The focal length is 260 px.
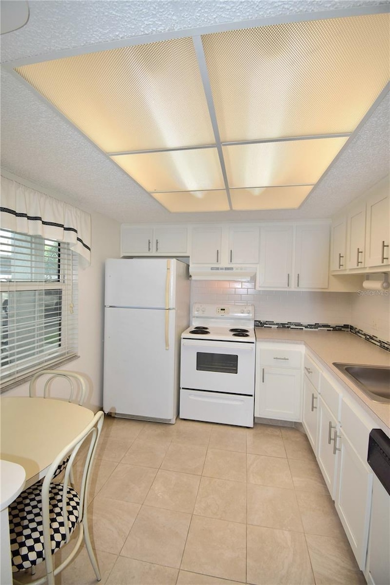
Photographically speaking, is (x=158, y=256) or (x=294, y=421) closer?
(x=294, y=421)

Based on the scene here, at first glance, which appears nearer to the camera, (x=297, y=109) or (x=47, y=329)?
(x=297, y=109)

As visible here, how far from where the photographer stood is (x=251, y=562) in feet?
4.51

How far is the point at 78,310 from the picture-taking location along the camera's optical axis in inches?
98.3

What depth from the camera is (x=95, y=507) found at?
170cm

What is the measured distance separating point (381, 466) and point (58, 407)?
1.60 metres

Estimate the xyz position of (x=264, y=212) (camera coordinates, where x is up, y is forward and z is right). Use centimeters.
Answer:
(81, 260, 70)

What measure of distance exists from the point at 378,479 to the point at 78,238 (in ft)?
8.45

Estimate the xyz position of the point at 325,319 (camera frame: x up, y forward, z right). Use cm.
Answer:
(-33, 309, 157)

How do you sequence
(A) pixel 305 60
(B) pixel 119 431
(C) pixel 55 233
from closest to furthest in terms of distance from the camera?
(A) pixel 305 60, (C) pixel 55 233, (B) pixel 119 431

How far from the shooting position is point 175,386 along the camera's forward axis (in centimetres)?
276

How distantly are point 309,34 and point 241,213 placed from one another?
1871 millimetres

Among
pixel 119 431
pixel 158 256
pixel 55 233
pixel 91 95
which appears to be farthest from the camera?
pixel 158 256

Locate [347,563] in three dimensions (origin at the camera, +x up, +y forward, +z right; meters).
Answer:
(-1.44, 1.37, 0.81)

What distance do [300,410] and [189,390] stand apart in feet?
3.73

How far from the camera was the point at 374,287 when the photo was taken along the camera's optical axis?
1.98 m

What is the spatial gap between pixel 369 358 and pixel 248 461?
1.28 meters

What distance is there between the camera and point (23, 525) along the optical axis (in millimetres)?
1060

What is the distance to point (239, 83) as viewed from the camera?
3.27 feet

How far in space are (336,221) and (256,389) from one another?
6.28 ft

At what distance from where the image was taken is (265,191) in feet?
6.83

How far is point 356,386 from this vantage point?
142 centimetres

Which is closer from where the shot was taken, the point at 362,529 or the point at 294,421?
the point at 362,529
